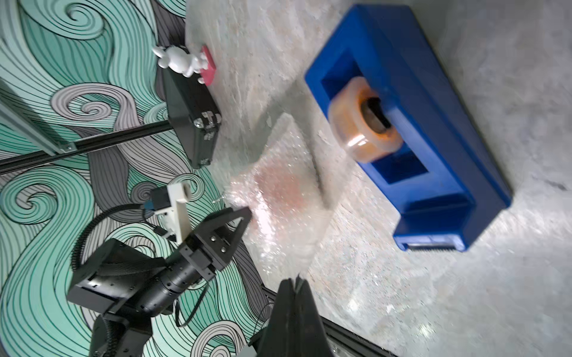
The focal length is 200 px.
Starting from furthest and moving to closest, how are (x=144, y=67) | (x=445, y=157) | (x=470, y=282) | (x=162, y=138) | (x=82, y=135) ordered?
(x=162, y=138) > (x=82, y=135) > (x=144, y=67) > (x=470, y=282) > (x=445, y=157)

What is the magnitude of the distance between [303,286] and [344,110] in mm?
96

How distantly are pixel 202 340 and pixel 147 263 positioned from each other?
609mm

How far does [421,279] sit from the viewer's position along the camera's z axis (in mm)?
220

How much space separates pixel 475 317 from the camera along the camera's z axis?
0.189m

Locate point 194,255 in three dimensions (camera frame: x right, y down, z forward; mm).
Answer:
(-134, 102, 279)

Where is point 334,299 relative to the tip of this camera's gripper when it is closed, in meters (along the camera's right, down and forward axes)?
(0.083, 0.171, 0.291)

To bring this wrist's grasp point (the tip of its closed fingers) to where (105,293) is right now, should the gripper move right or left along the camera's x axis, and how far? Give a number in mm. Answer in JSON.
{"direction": "left", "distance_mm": 240}

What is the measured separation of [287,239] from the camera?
0.815 ft

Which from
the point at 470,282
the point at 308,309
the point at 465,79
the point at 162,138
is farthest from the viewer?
the point at 162,138

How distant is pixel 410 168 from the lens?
137 mm

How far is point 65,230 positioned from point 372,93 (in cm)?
91.4

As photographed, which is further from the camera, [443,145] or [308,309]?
[443,145]

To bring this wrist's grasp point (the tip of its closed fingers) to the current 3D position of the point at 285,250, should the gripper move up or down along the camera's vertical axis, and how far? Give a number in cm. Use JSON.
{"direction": "down", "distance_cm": 3.5}

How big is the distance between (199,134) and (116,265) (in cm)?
31.7

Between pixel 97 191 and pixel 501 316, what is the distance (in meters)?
0.977

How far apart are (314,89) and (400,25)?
0.214ft

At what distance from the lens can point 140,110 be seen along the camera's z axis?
2.297ft

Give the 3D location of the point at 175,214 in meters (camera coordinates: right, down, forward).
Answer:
(-0.171, 0.053, 0.297)

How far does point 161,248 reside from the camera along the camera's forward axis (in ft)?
2.411

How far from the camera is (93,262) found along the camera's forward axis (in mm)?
254

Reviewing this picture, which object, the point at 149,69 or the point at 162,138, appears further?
the point at 162,138

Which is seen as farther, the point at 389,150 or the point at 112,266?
the point at 112,266

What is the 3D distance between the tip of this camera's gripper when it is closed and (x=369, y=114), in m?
0.101

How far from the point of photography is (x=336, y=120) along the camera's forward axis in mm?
134

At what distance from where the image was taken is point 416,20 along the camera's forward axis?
5.66 inches

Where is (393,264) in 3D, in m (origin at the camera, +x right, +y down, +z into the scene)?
(0.124, 0.099, 0.242)
